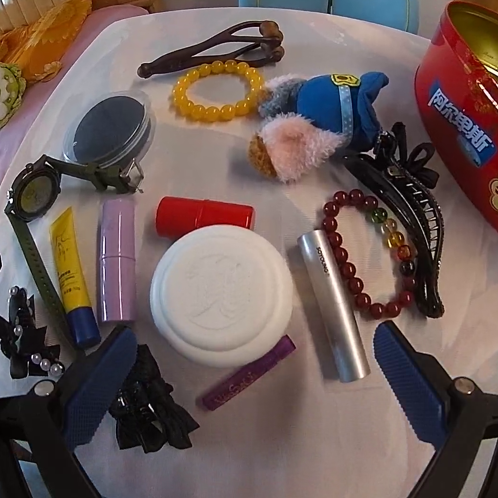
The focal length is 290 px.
Suppose a robot must pull the silver tube, not push it, so it ends up further off-centre in the image. Which side of the silver tube should the gripper hold, left or right?
[1] right
[2] left
[1]

To centre the silver tube, which direction would be counterproductive to pan, right or left?
[1] left
[2] right
[1]

Which of the plush toy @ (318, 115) or the silver tube has the larger y coordinate if y increases upward in the image?
[1] the silver tube
[2] the plush toy
[2]

